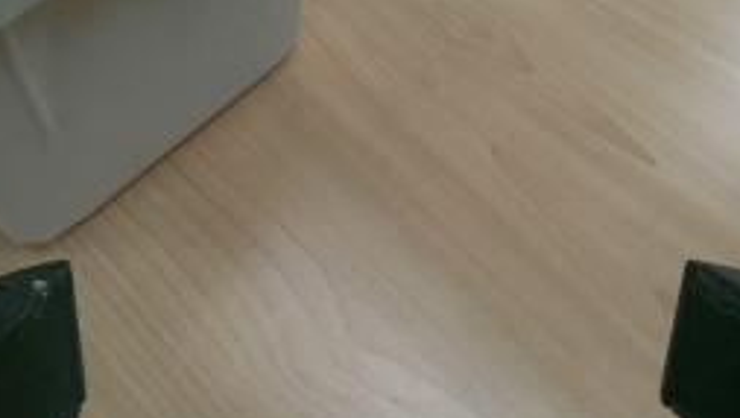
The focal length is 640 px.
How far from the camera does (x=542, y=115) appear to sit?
0.304 meters

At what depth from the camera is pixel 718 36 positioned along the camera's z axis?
34.4 cm

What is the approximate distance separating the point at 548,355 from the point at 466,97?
12.4 centimetres

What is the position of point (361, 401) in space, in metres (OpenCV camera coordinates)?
(-0.003, 0.070, 0.227)

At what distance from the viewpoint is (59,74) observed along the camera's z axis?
182mm

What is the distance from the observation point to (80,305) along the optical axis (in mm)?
230

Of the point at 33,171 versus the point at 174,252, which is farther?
the point at 174,252

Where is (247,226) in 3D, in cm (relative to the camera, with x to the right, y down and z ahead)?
(-5.0, 0.7, 25.6)

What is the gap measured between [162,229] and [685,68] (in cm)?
26.3

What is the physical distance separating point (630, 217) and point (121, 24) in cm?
21.6

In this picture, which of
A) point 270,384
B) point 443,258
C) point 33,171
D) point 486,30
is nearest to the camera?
point 33,171

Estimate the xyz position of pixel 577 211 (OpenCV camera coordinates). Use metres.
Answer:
(0.088, 0.002, 0.281)

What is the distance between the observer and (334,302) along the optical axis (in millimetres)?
245

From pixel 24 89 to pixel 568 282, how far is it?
8.21 inches

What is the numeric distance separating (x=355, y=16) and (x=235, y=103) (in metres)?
0.080

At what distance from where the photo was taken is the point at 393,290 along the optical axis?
251mm

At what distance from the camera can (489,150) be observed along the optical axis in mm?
291

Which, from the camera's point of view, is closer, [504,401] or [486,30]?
[504,401]

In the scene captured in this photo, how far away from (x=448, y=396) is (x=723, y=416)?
158mm

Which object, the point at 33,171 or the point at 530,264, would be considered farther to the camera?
the point at 530,264

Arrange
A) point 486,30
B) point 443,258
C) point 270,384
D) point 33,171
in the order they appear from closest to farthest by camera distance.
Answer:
point 33,171, point 270,384, point 443,258, point 486,30

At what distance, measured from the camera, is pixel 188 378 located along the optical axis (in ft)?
0.729

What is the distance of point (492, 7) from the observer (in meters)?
0.336
